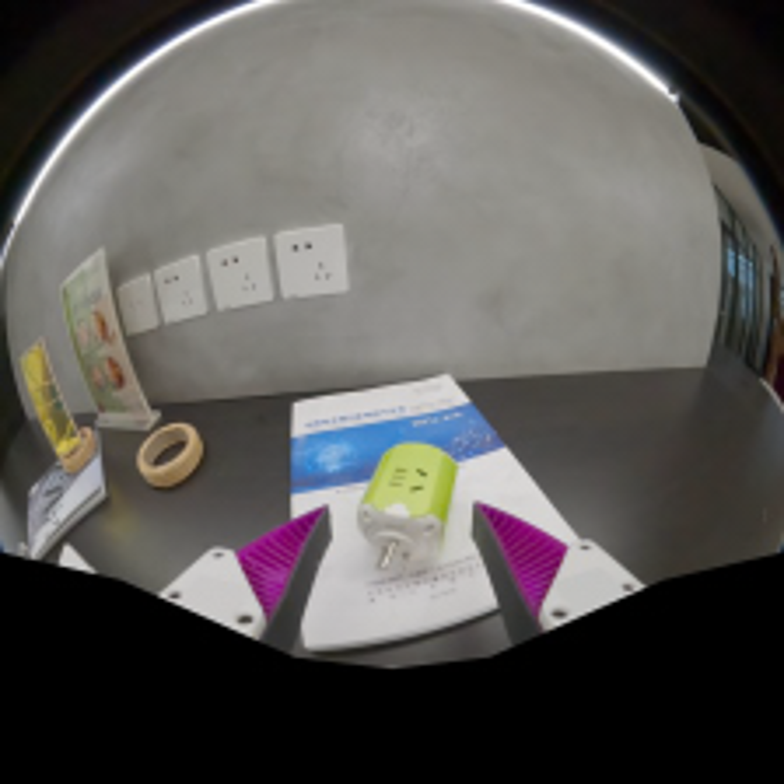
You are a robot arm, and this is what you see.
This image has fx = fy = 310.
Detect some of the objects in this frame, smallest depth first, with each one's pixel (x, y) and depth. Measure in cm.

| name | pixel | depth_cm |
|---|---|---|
| green power adapter | [404, 509] | 17.8 |
| beige tape roll | [183, 467] | 28.9 |
| blue and white book | [337, 439] | 32.5 |
| white wall socket | [180, 285] | 33.8 |
| white wall socket | [309, 260] | 34.4 |
| white wall socket | [239, 274] | 34.4 |

